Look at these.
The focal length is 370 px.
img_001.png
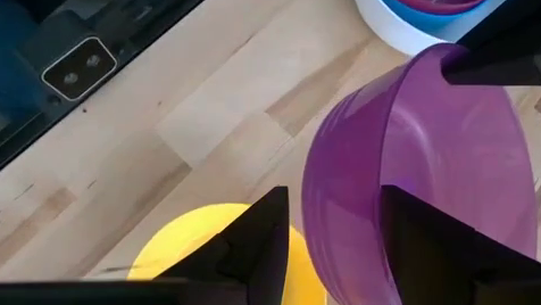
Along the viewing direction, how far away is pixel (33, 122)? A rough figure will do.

approx. 29 cm

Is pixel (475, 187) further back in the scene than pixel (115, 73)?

no

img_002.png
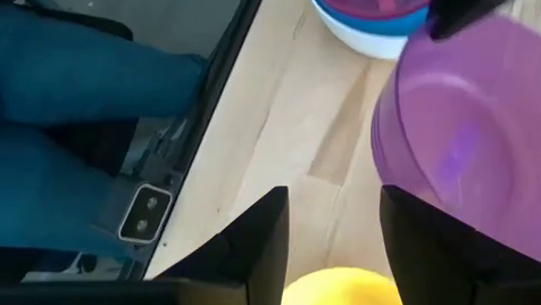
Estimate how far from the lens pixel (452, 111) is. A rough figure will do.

approx. 19 cm

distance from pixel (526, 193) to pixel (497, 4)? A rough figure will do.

approx. 9 cm

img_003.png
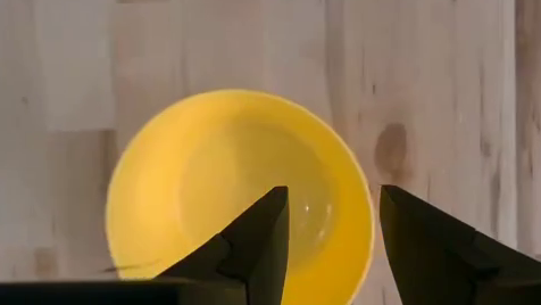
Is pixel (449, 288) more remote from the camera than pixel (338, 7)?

no

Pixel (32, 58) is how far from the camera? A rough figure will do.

approx. 23 cm

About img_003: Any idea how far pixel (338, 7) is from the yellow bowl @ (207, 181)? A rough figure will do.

approx. 12 cm

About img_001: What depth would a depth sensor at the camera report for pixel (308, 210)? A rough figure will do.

approx. 13 cm

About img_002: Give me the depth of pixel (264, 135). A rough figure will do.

approx. 33 cm

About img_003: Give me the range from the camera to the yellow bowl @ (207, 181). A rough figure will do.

approx. 22 cm

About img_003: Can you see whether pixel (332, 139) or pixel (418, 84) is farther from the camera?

pixel (418, 84)

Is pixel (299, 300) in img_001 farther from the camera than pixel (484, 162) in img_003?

yes

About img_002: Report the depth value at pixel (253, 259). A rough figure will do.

approx. 6 cm

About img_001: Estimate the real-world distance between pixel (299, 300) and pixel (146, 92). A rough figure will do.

approx. 19 cm

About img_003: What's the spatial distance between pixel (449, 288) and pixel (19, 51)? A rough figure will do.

approx. 26 cm

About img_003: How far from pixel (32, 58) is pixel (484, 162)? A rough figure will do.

approx. 27 cm

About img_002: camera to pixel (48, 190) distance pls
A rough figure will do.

approx. 66 cm

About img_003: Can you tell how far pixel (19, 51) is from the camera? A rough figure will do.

approx. 23 cm

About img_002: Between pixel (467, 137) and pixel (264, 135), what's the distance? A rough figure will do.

approx. 19 cm

